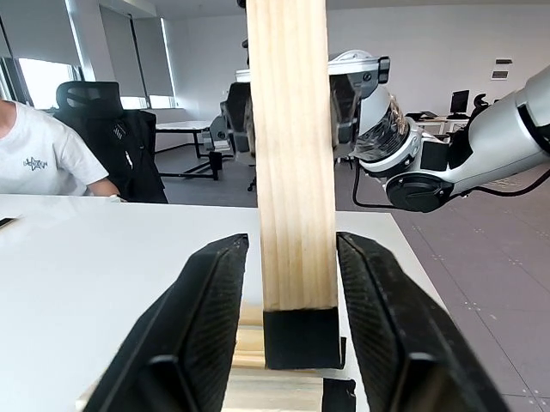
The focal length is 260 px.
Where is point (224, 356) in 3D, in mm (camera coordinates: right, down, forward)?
(-16, 36, 69)

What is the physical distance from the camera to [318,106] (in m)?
0.100

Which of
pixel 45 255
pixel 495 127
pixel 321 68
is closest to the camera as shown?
pixel 321 68

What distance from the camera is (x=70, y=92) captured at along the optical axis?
3.519 feet

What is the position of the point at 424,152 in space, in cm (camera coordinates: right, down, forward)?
(15.9, -7.9, 29.4)

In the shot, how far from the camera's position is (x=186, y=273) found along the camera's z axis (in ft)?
0.225

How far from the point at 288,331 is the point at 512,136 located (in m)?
0.287

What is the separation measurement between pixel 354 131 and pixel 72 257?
0.560 m

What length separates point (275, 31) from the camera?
0.102 metres

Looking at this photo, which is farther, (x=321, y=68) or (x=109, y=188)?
(x=109, y=188)

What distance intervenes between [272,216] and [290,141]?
1.19 inches

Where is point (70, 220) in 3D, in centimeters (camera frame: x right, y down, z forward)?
(-50.3, -0.6, 61.8)

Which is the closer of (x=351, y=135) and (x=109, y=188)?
(x=351, y=135)

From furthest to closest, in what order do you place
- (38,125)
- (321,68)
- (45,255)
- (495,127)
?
(38,125), (45,255), (495,127), (321,68)

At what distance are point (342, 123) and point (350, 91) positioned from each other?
0.031 m

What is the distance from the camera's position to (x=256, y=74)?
0.099m

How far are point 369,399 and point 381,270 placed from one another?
34 millimetres

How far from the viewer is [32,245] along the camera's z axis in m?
0.509

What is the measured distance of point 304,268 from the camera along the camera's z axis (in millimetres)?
98

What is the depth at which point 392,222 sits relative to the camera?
589mm

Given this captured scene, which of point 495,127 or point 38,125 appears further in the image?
point 38,125

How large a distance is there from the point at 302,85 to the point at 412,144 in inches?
9.21

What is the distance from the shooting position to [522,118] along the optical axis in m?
0.236
